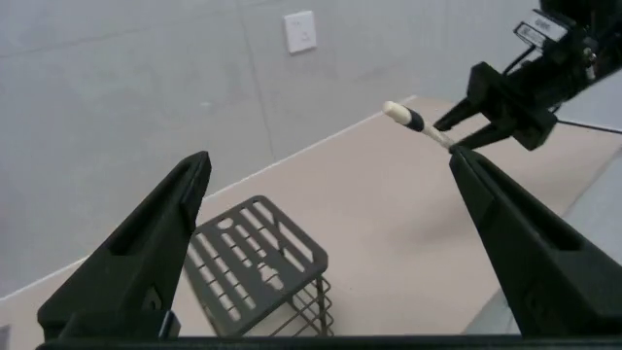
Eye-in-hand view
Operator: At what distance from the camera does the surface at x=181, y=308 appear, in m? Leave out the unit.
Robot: 0.525
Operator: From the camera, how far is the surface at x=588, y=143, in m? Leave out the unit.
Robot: 0.804
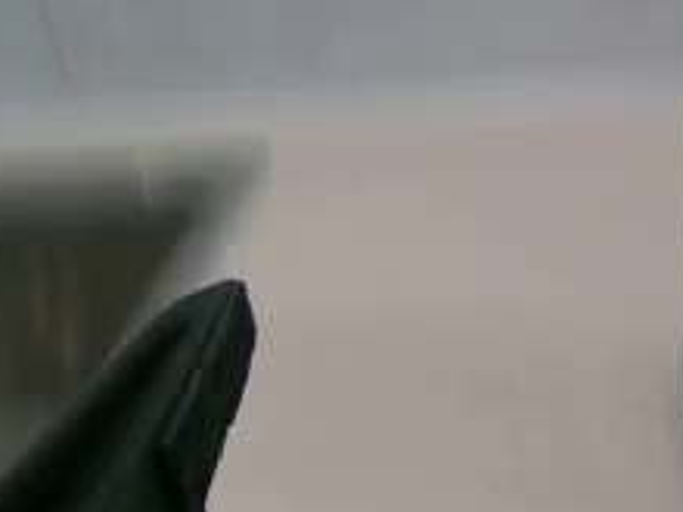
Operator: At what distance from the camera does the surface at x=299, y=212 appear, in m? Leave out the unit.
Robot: 0.691
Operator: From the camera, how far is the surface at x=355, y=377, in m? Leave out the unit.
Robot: 0.520
